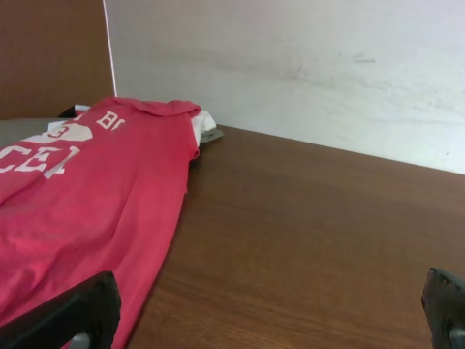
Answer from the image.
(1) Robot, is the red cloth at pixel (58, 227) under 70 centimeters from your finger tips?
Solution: yes
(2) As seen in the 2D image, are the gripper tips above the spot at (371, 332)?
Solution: yes
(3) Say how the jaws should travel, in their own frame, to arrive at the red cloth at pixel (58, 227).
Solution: left by 21.5 centimeters; down by 11.2 centimeters; forward by 18.6 centimeters
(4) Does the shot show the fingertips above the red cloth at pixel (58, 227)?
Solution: no
